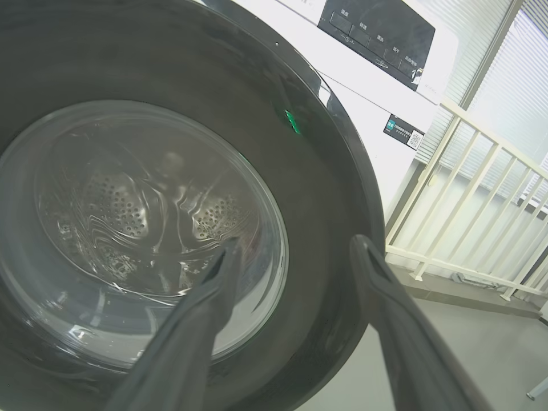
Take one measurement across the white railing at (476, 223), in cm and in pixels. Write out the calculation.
Real span ≈ 82.3 cm
Edges: (445, 271), (524, 153)
Span in pixels = √((524 − 445)² + (271 − 153)²) = 142 px
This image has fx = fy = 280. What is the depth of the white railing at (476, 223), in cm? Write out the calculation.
Distance = focal length × real span / span in pixels = 280 × 82.3 / 142 = 162.3 cm
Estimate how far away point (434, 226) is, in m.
1.619
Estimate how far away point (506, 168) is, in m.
1.453
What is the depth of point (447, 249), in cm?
169.3
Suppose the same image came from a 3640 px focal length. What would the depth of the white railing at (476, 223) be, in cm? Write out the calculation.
Distance = focal length × real span / span in pixels = 3640 × 82.3 / 142 = 2109.7 cm
